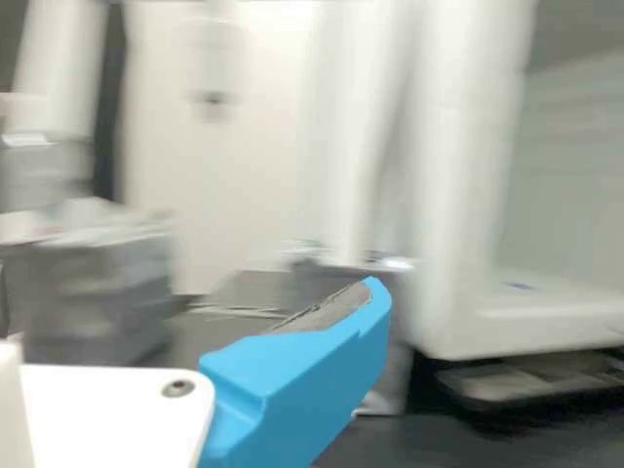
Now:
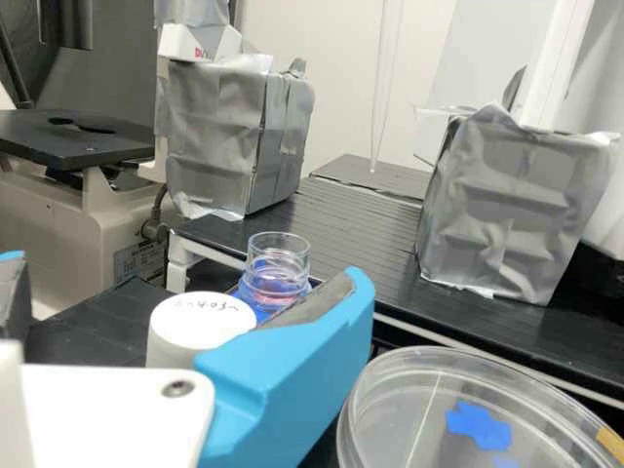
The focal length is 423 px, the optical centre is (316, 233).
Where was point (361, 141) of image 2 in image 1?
[260, 250]
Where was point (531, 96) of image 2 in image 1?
[334, 240]
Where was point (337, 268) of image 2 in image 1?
hidden
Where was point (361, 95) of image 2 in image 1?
[252, 208]
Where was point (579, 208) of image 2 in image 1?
[396, 323]
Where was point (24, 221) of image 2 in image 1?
out of view
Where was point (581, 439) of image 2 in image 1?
out of view
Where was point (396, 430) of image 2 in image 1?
out of view
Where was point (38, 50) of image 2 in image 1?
out of view
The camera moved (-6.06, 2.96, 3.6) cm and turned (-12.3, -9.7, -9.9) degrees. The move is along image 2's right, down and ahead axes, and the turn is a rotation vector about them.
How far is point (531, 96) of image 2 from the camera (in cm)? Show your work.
In image 1: (334, 240)
Lens distortion: small
Corrected for the turn = (334, 240) rotated by (12.3, 9.7, 9.9) degrees = (414, 157)
Disparity in x = 414 - 531 = -117 px
Pixels from centre = 414 - 316 = 98 px
Depth = (focal length * move right - pixels from centre * move ahead) / disparity = (423 * (-6.06) - 98 * 3.6) / (-117) = (-2563.38 - 352.8) / (-117) = -2916.18 / (-117) = 24.9 cm
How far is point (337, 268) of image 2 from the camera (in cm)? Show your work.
In image 1: hidden, so can't triangulate
Estimated depth ≈ 29.6 cm
